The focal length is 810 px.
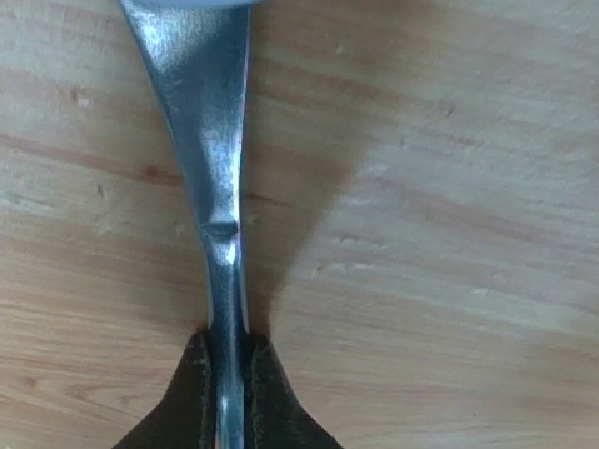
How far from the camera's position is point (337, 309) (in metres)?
0.136

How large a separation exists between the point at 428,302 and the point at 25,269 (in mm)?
66

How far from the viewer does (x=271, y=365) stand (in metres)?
0.126

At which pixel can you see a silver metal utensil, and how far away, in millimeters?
(211,150), 100 millimeters

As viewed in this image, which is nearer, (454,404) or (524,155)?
(524,155)

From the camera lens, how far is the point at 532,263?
0.122m

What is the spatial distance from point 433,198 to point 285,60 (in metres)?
0.031

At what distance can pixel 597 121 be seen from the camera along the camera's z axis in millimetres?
97

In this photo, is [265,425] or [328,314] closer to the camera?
[265,425]

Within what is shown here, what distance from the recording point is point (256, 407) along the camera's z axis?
0.349 feet

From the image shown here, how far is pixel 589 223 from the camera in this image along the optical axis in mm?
113

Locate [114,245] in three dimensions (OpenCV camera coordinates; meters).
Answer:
(-0.028, 0.003, 0.122)

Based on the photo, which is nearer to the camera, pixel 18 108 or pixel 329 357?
pixel 18 108

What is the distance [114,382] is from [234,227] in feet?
0.224

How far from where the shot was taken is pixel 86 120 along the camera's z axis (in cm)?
9.9

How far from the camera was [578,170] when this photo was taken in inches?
4.10

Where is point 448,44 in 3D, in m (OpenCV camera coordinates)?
(0.015, -0.019, 0.087)
